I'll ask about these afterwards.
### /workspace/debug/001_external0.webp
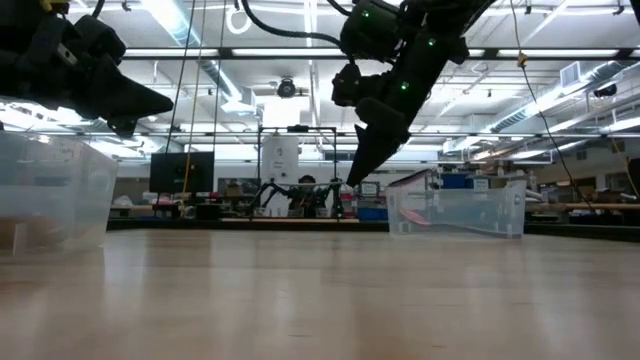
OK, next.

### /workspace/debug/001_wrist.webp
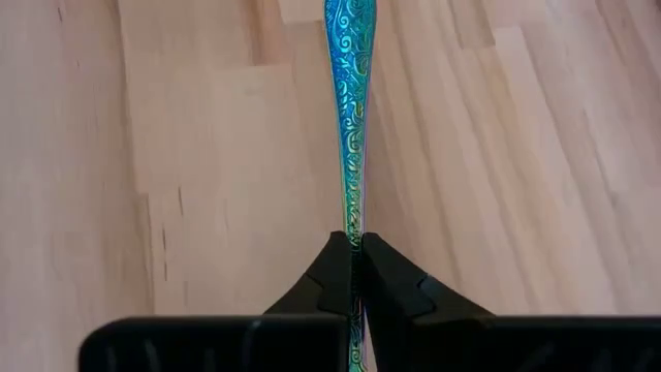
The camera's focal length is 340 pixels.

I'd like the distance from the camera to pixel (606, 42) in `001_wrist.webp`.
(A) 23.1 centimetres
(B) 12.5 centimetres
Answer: (A) 23.1 centimetres
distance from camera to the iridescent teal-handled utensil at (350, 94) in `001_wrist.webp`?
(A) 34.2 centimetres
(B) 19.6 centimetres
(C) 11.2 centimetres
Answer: (C) 11.2 centimetres
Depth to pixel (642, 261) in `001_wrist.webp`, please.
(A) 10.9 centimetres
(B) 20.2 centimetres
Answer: (B) 20.2 centimetres
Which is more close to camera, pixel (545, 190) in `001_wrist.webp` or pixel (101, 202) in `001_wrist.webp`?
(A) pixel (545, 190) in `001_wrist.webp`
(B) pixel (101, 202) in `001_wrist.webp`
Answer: (B) pixel (101, 202) in `001_wrist.webp`
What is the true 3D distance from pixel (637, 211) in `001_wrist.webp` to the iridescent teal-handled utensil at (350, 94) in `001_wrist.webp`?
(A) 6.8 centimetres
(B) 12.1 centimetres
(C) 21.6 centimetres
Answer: (C) 21.6 centimetres
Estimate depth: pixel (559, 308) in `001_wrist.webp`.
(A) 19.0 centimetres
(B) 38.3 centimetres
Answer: (A) 19.0 centimetres
